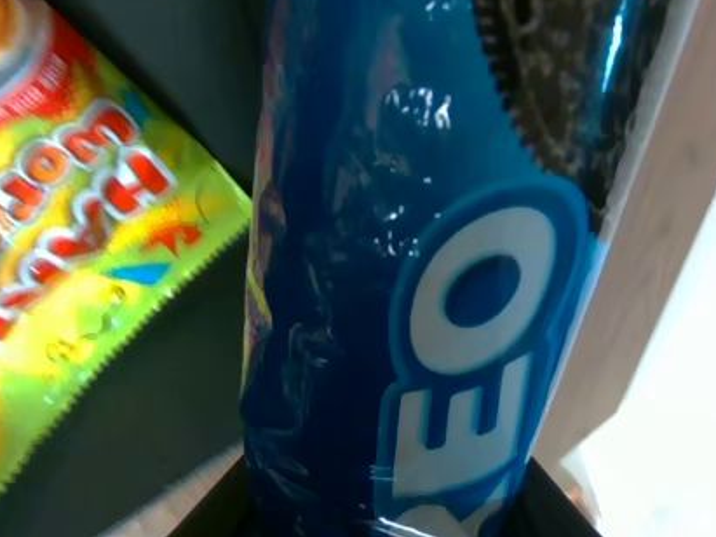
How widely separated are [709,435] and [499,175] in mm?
809

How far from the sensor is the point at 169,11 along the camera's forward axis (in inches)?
6.14

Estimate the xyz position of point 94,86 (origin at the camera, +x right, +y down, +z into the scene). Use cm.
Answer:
(-6.5, -4.5, 14.1)

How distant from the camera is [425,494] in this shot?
6.4 centimetres

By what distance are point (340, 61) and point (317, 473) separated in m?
0.044

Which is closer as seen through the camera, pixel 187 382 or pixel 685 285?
pixel 187 382

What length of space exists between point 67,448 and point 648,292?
54.9cm

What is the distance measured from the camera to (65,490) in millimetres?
164

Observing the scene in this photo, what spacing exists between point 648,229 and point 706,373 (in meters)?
0.299

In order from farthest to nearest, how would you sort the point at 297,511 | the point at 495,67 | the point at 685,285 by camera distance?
the point at 685,285 → the point at 297,511 → the point at 495,67

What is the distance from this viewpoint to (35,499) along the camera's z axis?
0.536ft

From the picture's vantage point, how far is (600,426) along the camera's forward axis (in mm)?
829

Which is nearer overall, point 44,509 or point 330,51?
point 330,51

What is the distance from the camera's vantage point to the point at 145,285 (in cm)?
19.2

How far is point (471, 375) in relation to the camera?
0.196 ft

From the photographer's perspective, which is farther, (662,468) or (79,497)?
(662,468)

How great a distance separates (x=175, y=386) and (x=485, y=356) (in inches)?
5.64

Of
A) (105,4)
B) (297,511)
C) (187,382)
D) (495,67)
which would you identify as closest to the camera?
(495,67)

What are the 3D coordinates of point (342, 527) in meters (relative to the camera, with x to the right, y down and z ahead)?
(-0.002, 0.030, 0.066)

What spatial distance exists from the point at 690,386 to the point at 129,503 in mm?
709

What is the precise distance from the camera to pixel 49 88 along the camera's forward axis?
13.1 cm

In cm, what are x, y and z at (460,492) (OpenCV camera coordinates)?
(1.2, 2.6, 6.4)

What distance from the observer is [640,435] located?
824 millimetres
